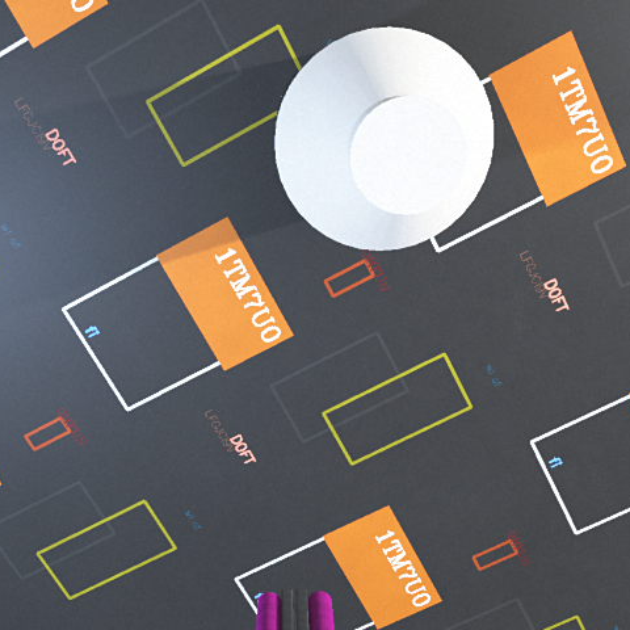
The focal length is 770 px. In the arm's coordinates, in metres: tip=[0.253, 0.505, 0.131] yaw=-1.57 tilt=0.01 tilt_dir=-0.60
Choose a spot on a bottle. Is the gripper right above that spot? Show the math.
Bottle: pixel (386, 139)
Where the gripper would land: (285, 314)
Offset right in the picture ~ 0.026 m
Offset up in the picture ~ 0.093 m
Picture right, in the arm's axes = (cos(yaw), sin(yaw)) = (cos(-1.57), sin(-1.57)) = (0.001, -1.000)
Picture up, in the arm's axes = (-sin(yaw), cos(yaw)) = (1.000, 0.001)
Move = offset right * picture right + offset up * picture up = 0.026 * (0.001, -1.000) + 0.093 * (1.000, 0.001) = (0.093, -0.026) m
New position = tip + move = (0.253, 0.505) + (0.093, -0.026) = (0.346, 0.479) m
Distance to move = sqrt(0.093**2 + (-0.026)**2) = 0.097 m
Lined up (within 0.02 m)? 0.097 >= 0.02, so no
